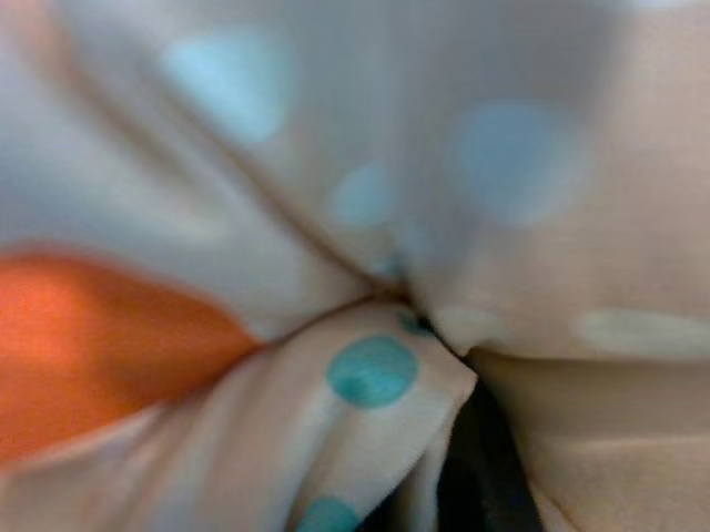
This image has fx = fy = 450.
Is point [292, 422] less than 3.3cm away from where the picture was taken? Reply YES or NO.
NO.
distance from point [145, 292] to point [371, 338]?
It comes to 3cm.
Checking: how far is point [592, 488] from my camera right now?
I'd say 7cm.
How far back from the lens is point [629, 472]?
Maybe 7cm.
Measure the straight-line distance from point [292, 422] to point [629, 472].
Best guess: 5cm.
